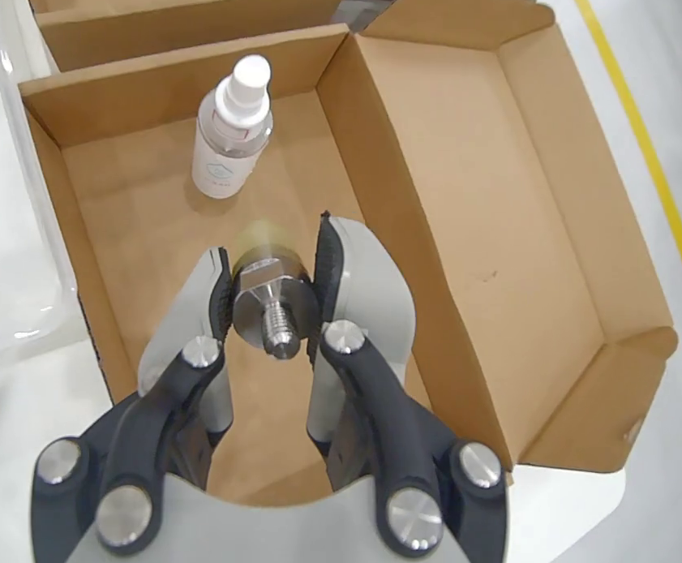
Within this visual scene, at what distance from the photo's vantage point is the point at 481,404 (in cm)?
28.3

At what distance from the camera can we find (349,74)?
26.7 centimetres

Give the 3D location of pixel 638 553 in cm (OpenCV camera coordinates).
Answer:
(92.3, 84.3, 128.2)

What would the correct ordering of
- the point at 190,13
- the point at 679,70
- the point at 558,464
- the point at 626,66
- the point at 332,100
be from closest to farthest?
the point at 190,13
the point at 558,464
the point at 332,100
the point at 626,66
the point at 679,70

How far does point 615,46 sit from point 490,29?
5.009 ft

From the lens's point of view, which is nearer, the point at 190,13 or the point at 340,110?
the point at 190,13

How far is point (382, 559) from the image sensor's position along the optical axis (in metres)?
0.06

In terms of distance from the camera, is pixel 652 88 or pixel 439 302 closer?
pixel 439 302

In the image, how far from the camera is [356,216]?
315 mm

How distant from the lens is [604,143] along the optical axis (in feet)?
1.23

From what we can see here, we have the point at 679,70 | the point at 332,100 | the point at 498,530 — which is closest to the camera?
the point at 498,530

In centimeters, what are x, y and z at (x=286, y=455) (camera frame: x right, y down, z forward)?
(-4.1, 12.6, 28.5)

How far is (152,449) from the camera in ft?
0.21

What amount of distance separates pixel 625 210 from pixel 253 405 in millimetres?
379

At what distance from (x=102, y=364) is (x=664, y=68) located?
2.11 m

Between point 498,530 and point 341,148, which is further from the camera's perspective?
point 341,148

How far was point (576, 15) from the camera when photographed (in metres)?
1.34

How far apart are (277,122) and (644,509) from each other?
1.64 m

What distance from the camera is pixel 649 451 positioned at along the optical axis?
51.73 inches

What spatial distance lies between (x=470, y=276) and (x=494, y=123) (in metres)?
0.15

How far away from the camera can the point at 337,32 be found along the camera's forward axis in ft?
0.80

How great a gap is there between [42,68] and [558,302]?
44.8 cm

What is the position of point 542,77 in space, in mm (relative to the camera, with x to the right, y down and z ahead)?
(194, -196, 375)
